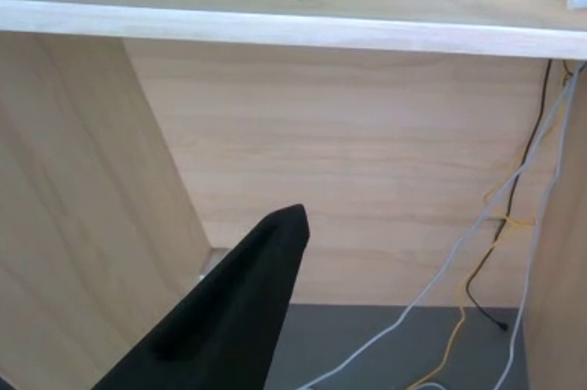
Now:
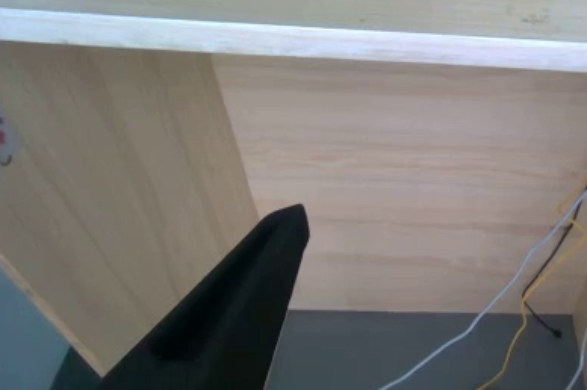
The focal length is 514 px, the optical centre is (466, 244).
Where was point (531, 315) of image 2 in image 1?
[475, 308]
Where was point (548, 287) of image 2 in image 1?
[491, 280]
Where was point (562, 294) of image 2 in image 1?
[506, 286]
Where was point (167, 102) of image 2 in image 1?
[68, 91]
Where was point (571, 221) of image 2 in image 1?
[504, 212]
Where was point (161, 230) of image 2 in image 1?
[60, 217]
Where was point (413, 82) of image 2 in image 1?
[330, 73]
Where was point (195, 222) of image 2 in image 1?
[108, 211]
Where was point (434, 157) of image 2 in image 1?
[361, 149]
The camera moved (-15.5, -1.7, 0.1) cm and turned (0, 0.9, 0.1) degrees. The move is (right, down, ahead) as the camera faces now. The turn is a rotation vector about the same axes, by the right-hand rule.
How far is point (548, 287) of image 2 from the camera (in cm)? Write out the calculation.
Match in image 1: (491, 280)
Lens distortion: small
Corrected for the turn = (491, 280) rotated by (0, -0.9, -0.1) degrees = (483, 280)
Disparity in x = 483 - 548 = -65 px
Pixels from centre = 483 - 466 = 17 px
Depth = (focal length * move right - pixels from centre * move ahead) / disparity = (514 * (-15.5) - 17 * 0.1) / (-65) = (-7967 - 1.7) / (-65) = -7968.7 / (-65) = 122.6 cm
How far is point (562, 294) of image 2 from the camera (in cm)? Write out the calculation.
Match in image 1: (506, 286)
Lens distortion: small
Corrected for the turn = (506, 286) rotated by (0, -0.9, -0.1) degrees = (498, 286)
Disparity in x = 498 - 562 = -64 px
Pixels from centre = 498 - 466 = 32 px
Depth = (focal length * move right - pixels from centre * move ahead) / disparity = (514 * (-15.5) - 32 * 0.1) / (-64) = (-7967 - 3.2) / (-64) = -7970.2 / (-64) = 124.5 cm
